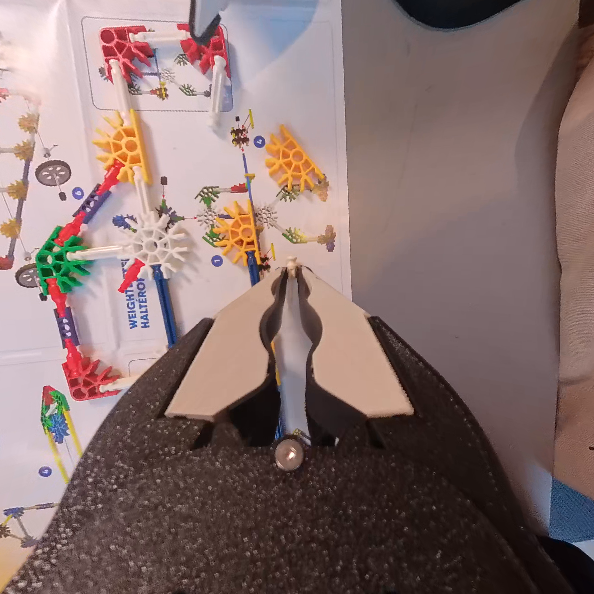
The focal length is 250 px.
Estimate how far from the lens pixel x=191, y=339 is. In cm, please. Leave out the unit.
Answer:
9
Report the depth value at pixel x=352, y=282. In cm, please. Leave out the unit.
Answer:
16
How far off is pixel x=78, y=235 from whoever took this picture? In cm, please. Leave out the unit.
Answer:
14
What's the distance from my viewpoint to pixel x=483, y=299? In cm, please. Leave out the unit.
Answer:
17
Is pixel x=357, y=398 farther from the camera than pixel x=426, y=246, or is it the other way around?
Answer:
pixel x=426, y=246
